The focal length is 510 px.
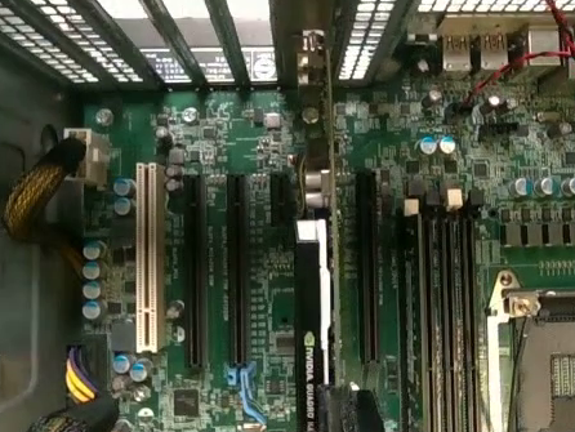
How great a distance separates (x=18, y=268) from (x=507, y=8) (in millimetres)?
228

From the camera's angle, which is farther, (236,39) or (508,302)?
(508,302)

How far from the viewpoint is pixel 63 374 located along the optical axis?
236mm

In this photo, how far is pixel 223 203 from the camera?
247mm

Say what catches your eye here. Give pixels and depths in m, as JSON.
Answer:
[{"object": "gpu", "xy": [315, 321], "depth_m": 0.181}]

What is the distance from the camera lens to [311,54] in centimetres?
19.9

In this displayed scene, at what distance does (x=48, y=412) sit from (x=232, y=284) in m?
0.096

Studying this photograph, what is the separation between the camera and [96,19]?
0.567ft

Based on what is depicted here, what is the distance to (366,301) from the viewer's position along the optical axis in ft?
0.789

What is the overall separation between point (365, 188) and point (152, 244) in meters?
0.102

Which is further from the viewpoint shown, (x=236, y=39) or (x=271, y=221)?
(x=271, y=221)

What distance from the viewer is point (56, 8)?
16.2 cm

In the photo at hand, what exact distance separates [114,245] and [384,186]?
0.133 m

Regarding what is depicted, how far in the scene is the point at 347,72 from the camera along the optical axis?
0.228 m

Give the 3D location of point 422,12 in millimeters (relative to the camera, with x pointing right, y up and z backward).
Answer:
(57, 87, -213)

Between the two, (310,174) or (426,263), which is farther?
(426,263)

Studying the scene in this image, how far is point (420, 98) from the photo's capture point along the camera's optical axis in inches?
9.75

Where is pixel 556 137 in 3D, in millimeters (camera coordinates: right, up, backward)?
(133, 39, -244)
